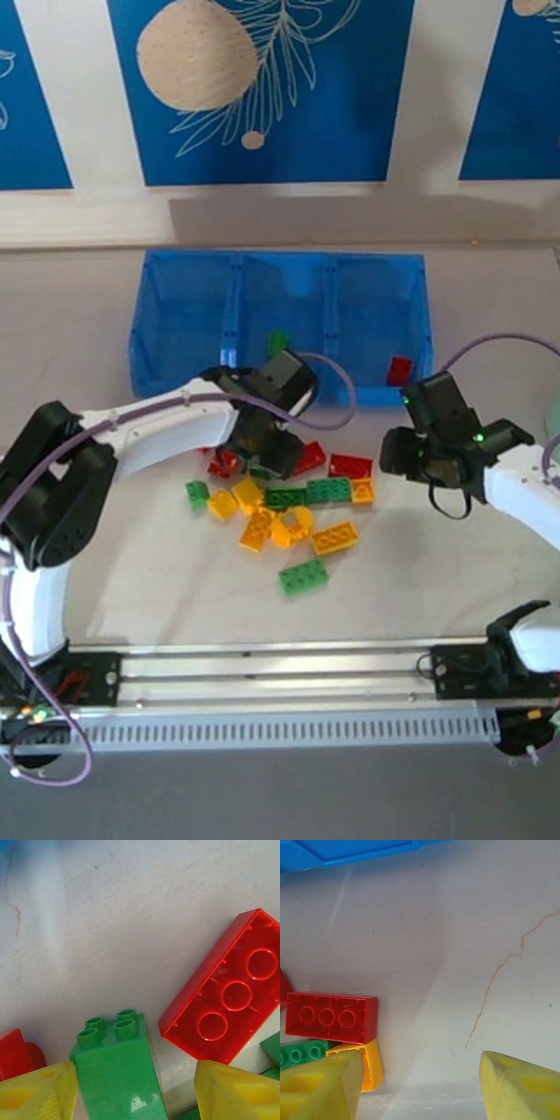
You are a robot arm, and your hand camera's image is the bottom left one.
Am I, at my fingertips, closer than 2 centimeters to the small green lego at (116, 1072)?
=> yes
